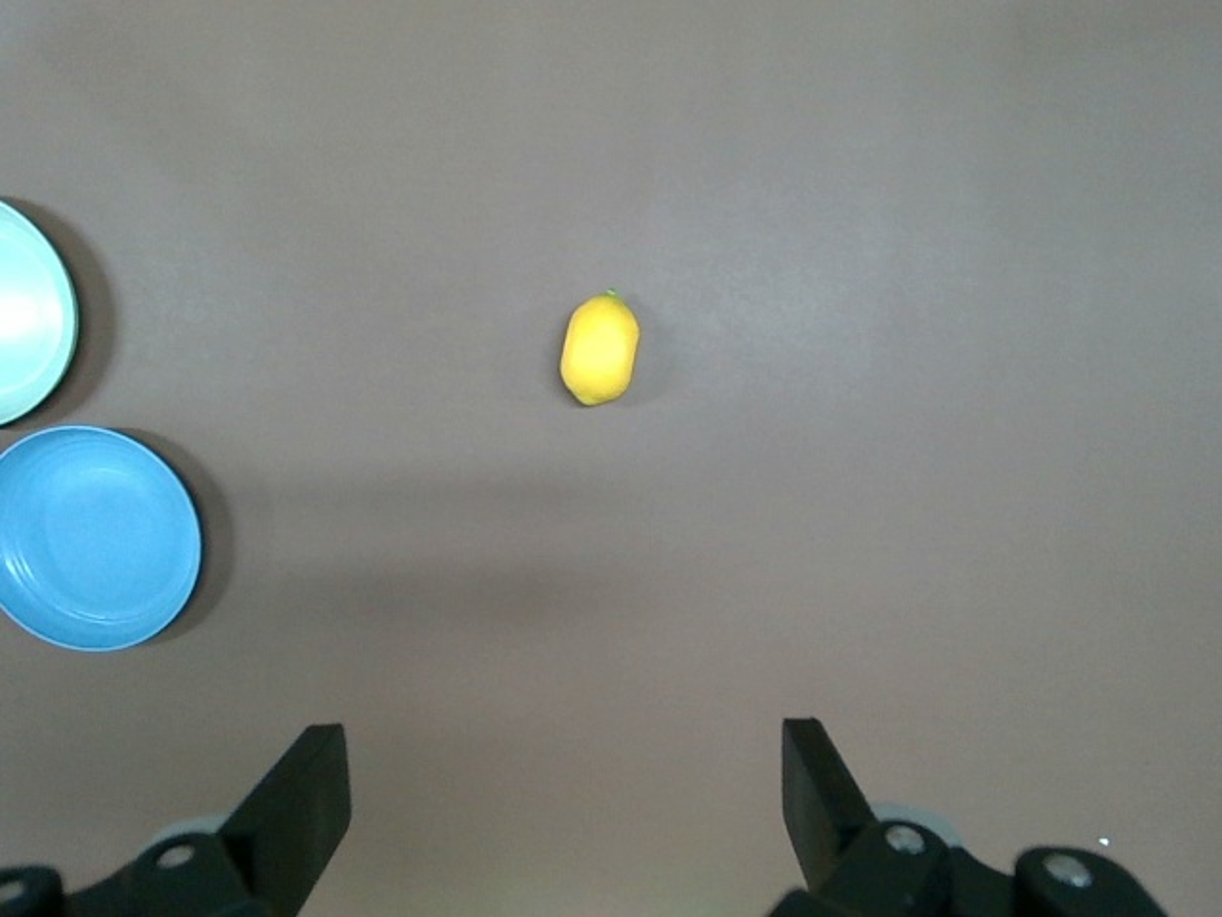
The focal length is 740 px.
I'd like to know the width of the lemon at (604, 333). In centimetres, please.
5.4 centimetres
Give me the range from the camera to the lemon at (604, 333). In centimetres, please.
56.5 centimetres
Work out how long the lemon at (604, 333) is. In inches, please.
3.6 inches
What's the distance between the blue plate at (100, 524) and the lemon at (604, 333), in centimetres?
48.0 centimetres
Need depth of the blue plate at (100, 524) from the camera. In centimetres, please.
64.8 centimetres
